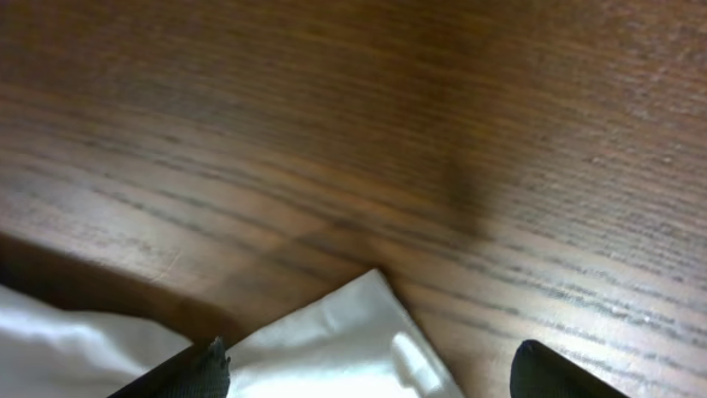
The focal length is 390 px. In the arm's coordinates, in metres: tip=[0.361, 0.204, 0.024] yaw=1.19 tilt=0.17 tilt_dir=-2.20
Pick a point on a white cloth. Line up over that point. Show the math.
White cloth: at (339, 370)
Where the gripper would land: (385, 286)
Offset right in the picture ≈ -0.014 m
Offset up in the picture ≈ -0.034 m
Picture right, in the arm's axes = (cos(yaw), sin(yaw)) = (cos(1.19), sin(1.19)) = (0.372, 0.928)
Picture up, in the arm's axes = (-sin(yaw), cos(yaw)) = (-0.928, 0.372)
Move = offset right * picture right + offset up * picture up = -0.014 * (0.372, 0.928) + (-0.034) * (-0.928, 0.372) = (0.026, -0.026) m
Goal = tip + move = (0.361, 0.204) + (0.026, -0.026) = (0.387, 0.178) m
Distance to move = sqrt(0.026^2 + (-0.026)^2) = 0.037 m
Lined up to begin with (within 0.02 m)? 0.037 >= 0.02, so no
